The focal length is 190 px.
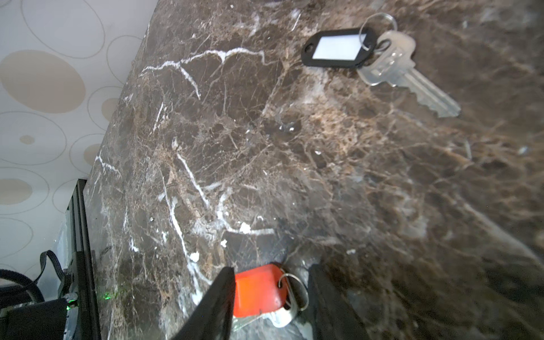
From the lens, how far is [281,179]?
0.121 m

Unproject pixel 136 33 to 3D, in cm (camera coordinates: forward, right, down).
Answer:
(41.8, -29.7, -27.9)

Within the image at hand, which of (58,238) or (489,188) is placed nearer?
(489,188)

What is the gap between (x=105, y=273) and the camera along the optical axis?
255 millimetres

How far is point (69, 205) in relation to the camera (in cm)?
45.4

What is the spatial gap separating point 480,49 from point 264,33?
5.43 inches

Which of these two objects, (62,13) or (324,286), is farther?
(62,13)

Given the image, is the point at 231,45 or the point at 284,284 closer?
the point at 284,284

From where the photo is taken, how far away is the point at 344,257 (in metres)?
0.092

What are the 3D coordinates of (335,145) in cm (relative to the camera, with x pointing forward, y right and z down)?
(10.6, 3.5, -1.2)

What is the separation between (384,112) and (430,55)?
0.097ft

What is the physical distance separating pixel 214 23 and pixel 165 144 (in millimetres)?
141

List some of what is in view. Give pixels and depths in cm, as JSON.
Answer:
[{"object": "black key", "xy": [341, 49], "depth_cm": 11.2}, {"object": "red-orange key", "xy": [256, 290], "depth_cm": 10.4}]

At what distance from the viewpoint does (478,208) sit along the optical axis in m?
0.069

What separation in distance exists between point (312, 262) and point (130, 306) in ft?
0.712

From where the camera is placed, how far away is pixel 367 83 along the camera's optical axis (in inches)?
3.97

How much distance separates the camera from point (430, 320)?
0.232ft

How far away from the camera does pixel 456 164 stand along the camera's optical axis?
7.5cm
